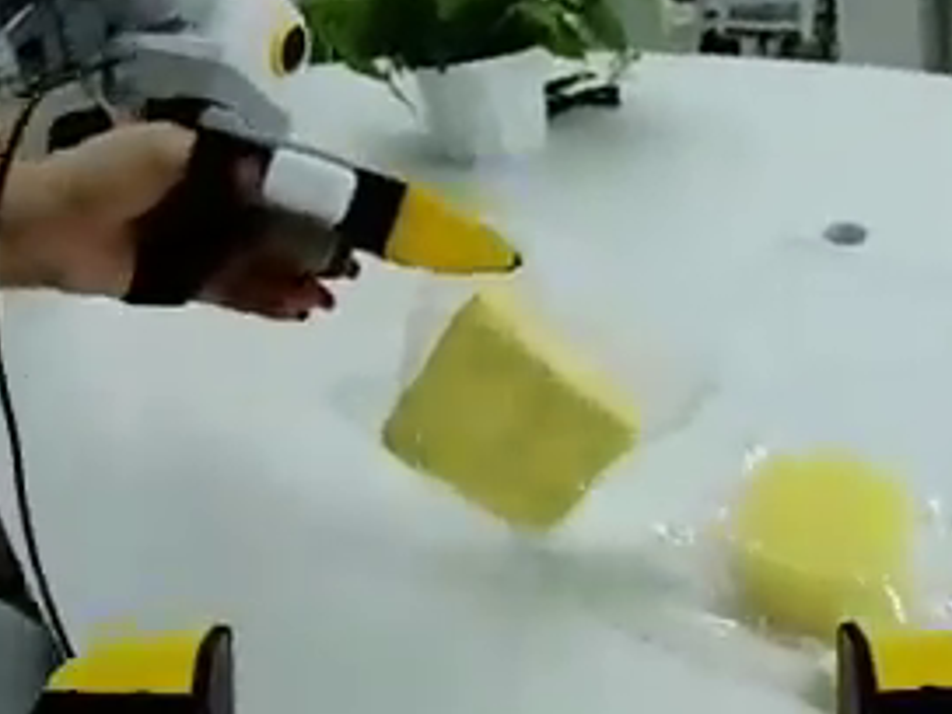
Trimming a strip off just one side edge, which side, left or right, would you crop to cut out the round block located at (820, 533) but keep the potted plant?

right

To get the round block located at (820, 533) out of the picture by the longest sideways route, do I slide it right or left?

left

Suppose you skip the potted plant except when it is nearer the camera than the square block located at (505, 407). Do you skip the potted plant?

yes

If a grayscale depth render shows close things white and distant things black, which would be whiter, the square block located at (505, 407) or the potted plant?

the square block

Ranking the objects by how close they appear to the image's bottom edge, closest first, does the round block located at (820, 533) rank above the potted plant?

yes

